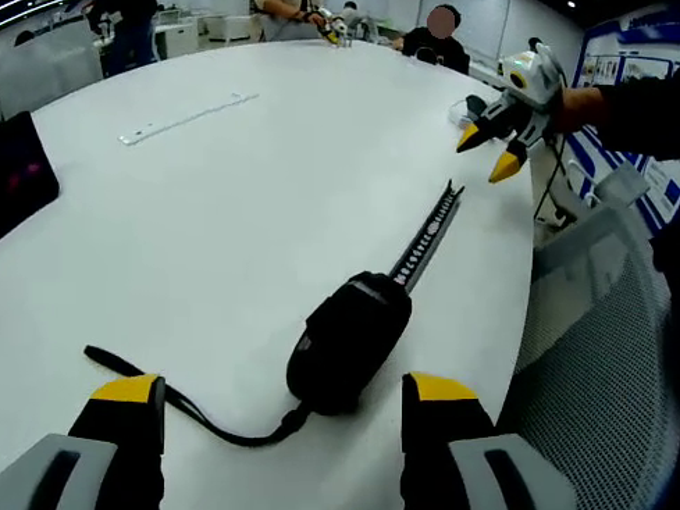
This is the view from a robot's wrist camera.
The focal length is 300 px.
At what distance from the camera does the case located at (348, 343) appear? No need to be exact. Maybe 14 centimetres.
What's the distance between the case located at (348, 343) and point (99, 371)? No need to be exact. Somewhere around 19 centimetres.
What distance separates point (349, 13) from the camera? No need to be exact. 400 centimetres or so.
